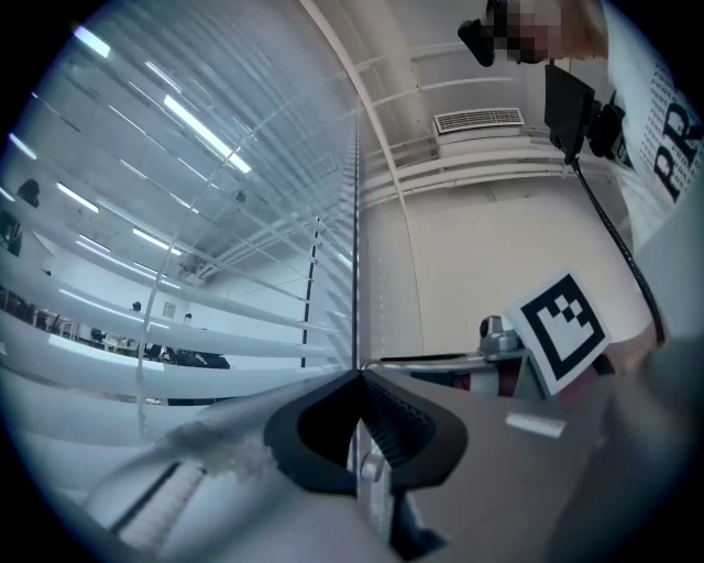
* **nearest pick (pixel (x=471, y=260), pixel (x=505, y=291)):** pixel (x=505, y=291)
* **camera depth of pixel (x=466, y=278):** 1.31 metres
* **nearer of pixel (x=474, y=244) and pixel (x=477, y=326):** pixel (x=477, y=326)
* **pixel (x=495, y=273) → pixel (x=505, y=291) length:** 0.19 metres
